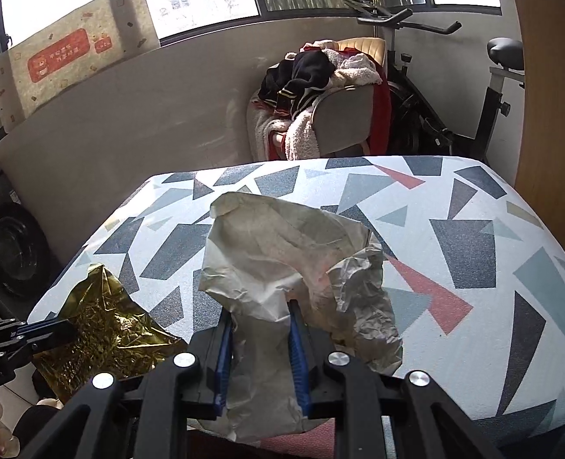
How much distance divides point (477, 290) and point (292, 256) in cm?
26.4

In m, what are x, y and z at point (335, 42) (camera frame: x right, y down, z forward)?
(0.248, -0.818, 0.945)

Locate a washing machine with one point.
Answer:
(4, 248)

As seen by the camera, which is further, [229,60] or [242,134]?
[242,134]

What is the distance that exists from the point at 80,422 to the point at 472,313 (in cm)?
32.4

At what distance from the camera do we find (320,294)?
0.407 ft

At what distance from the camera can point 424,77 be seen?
113.0 centimetres

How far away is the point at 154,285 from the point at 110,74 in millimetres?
1169

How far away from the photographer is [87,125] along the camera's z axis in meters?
0.978

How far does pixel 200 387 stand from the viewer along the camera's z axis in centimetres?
6.5

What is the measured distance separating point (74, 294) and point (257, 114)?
1.165 m

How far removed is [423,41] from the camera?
3.295 feet

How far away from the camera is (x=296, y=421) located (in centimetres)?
9.0

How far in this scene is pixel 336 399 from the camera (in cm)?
6.4

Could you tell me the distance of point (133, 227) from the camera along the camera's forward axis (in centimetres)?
53.2

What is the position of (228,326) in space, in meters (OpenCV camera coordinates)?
(-0.021, 0.038, 0.098)

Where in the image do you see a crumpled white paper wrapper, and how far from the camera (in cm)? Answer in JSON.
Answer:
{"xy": [295, 261], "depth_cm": 12.6}

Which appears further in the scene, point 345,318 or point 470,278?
point 470,278
